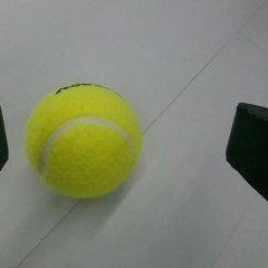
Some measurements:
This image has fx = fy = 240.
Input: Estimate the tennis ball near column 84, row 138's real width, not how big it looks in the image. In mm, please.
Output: 62
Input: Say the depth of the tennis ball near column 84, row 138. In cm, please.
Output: 11.2
